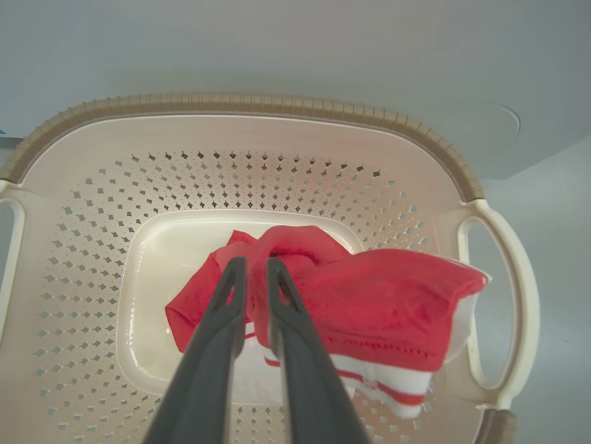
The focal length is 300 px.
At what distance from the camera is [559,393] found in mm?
408

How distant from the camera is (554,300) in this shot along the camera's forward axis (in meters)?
0.431

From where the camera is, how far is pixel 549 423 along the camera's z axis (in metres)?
0.396

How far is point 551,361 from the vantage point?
0.411m
